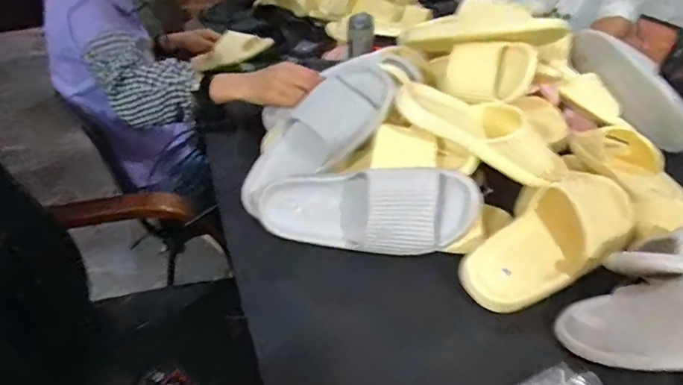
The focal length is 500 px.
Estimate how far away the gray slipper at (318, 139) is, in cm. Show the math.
Edge pixels: (245, 207), (384, 71)
Actual span across the line of sight ≈ 27.3 cm
Apparent span = √((384 − 245)² + (207 − 71)²) = 194 px
Depth = focal length × actual span ÷ apparent span = 500 × 27.3 ÷ 194 = 70.4 cm
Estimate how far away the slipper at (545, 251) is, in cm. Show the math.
Edge pixels: (464, 290), (621, 187)
Actual span across the line of sight ≈ 22.9 cm
Apparent span = √((621 − 464)² + (290 − 187)²) = 188 px
Depth = focal length × actual span ÷ apparent span = 500 × 22.9 ÷ 188 = 60.9 cm
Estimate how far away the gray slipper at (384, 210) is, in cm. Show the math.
Edge pixels: (256, 212), (480, 210)
Actual span across the line of sight ≈ 28.8 cm
Apparent span = √((480 − 256)² + (212 − 210)²) = 224 px
Depth = focal length × actual span ÷ apparent span = 500 × 28.8 ÷ 224 = 64.3 cm
